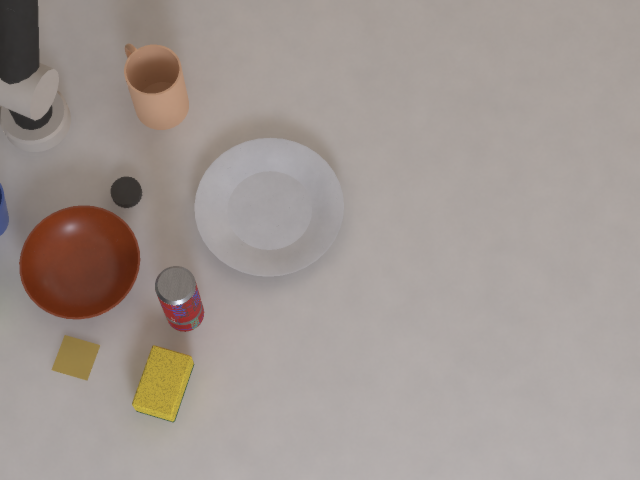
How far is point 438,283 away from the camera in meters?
1.69

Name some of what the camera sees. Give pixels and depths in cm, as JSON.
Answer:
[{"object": "plate", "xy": [269, 207], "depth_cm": 172.8}, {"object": "can", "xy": [179, 298], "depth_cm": 154.4}]

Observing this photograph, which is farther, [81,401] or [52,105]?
[52,105]

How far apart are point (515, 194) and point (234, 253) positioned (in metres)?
0.41

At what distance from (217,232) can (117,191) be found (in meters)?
0.16

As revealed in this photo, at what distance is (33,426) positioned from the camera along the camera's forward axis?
162.1 cm

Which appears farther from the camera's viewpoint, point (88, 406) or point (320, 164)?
point (320, 164)

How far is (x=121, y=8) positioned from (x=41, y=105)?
26.2 cm

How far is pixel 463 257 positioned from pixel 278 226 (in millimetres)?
267

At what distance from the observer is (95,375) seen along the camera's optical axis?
1.65 meters

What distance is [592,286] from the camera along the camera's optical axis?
1.69m

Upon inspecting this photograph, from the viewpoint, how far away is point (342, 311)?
1.68 m

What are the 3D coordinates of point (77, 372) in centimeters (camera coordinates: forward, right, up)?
(164.4, -33.2, -18.1)

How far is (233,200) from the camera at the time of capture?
68.16 inches

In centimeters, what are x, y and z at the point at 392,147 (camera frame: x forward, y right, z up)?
(176.6, 10.6, 13.6)

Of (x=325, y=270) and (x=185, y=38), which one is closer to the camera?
(x=325, y=270)

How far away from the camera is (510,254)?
1.71 m

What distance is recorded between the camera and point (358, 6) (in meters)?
1.85
